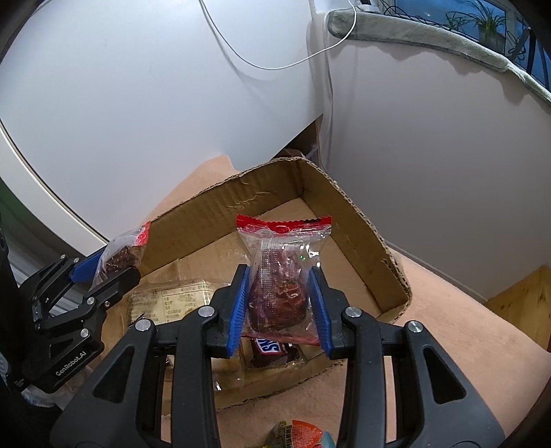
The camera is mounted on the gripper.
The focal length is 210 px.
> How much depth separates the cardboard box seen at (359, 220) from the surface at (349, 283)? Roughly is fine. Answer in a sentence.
Seen from the camera, the surface at (349, 283) lies further off than the cardboard box seen at (359, 220) by about 3 cm.
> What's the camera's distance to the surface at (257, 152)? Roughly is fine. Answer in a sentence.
From the viewpoint of this photo, the surface at (257, 152) is 45 cm away.
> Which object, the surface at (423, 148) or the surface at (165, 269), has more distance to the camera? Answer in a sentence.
Of the surface at (423, 148) and the surface at (165, 269), the one farther from the camera is the surface at (423, 148).
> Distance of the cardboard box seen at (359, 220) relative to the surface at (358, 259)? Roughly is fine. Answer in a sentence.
The actual distance between the surface at (358, 259) and the cardboard box seen at (359, 220) is close to 4 cm.
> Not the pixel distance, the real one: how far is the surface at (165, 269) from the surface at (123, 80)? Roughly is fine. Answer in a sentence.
The real-world distance between the surface at (165, 269) and the surface at (123, 80) is approximately 25 cm.
